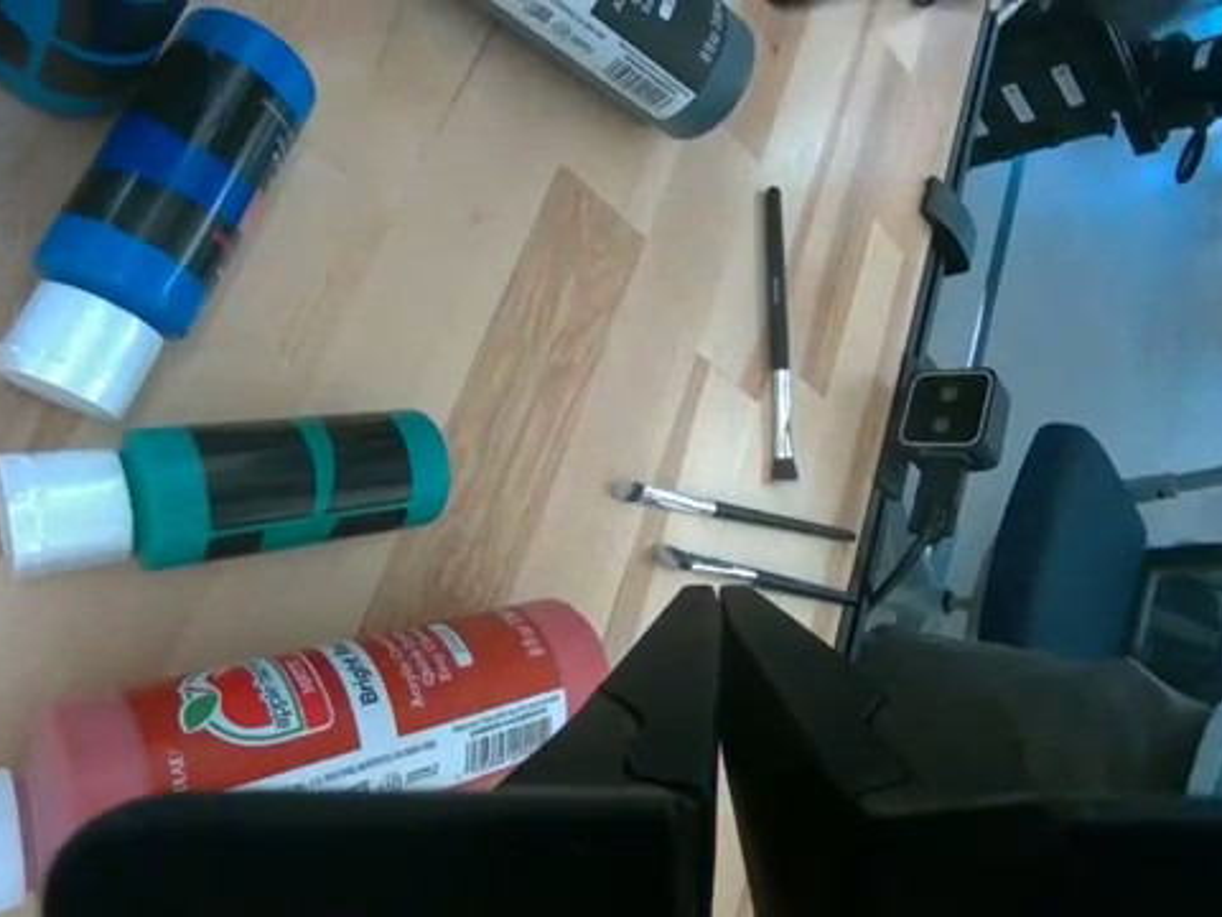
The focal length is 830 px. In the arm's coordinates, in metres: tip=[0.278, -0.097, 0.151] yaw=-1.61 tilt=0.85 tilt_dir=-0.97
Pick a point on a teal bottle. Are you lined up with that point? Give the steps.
Teal bottle: pixel (220, 490)
Where the gripper would land, going straight down: (296, 585)
Gap right in the image: about -0.030 m
Gap up in the image: about 0.023 m
Image right, in the arm's axes = (cos(yaw), sin(yaw)) = (cos(-1.61), sin(-1.61)) = (-0.039, -0.999)
Image up, in the arm's axes = (-sin(yaw), cos(yaw)) = (0.999, -0.039)
Move = gap right * image right + gap up * image up = -0.030 * (-0.039, -0.999) + 0.023 * (0.999, -0.039) = (0.024, 0.029) m
Goal = tip + move = (0.278, -0.097) + (0.024, 0.029) = (0.302, -0.068) m
Distance to move = sqrt(0.024^2 + 0.029^2) = 0.038 m
Lined up (within 0.02 m)? 0.038 >= 0.02, so no
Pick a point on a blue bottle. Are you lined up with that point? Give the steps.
Blue bottle: pixel (164, 192)
Where the gripper would land, going straight down: (296, 585)
Gap right in the image: about -0.046 m
Gap up in the image: about 0.088 m
Image right, in the arm's axes = (cos(yaw), sin(yaw)) = (cos(-1.61), sin(-1.61)) = (-0.039, -0.999)
Image up, in the arm's axes = (-sin(yaw), cos(yaw)) = (0.999, -0.039)
Move = gap right * image right + gap up * image up = -0.046 * (-0.039, -0.999) + 0.088 * (0.999, -0.039) = (0.090, 0.043) m
Goal = tip + move = (0.278, -0.097) + (0.090, 0.043) = (0.368, -0.054) m
Distance to move = sqrt(0.090^2 + 0.043^2) = 0.100 m
Lined up (within 0.02 m)? 0.100 >= 0.02, so no
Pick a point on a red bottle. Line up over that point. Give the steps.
Red bottle: pixel (322, 727)
Where the gripper would land, going straight down: (296, 585)
Gap right in the image: about -0.009 m (measured in the arm's xy plane; from this camera angle, the point appears right of the landing spot)
Gap up in the image: about -0.031 m
Image right, in the arm's axes = (cos(yaw), sin(yaw)) = (cos(-1.61), sin(-1.61)) = (-0.039, -0.999)
Image up, in the arm's axes = (-sin(yaw), cos(yaw)) = (0.999, -0.039)
Move = gap right * image right + gap up * image up = -0.009 * (-0.039, -0.999) + (-0.031) * (0.999, -0.039) = (-0.031, 0.010) m
Goal = tip + move = (0.278, -0.097) + (-0.031, 0.010) = (0.247, -0.087) m
Distance to move = sqrt((-0.031)^2 + 0.010^2) = 0.033 m
Lined up already (within 0.02 m)? 0.033 >= 0.02, so no
